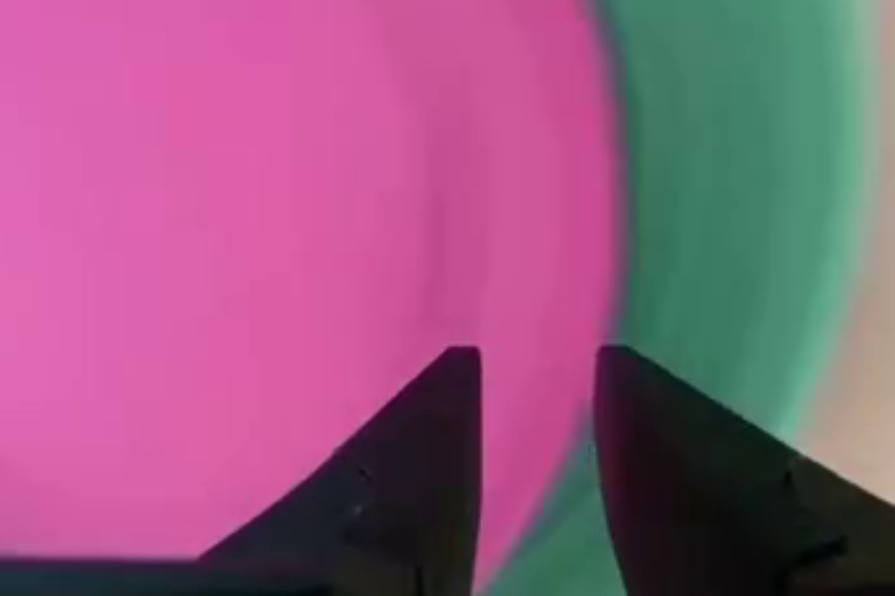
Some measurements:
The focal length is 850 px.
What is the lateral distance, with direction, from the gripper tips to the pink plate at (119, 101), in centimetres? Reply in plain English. 8.2 centimetres left, roughly.
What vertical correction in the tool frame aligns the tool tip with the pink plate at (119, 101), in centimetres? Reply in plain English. 2.5 centimetres up in the tool frame.
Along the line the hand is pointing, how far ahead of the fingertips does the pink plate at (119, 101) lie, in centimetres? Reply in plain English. About 7.7 centimetres.
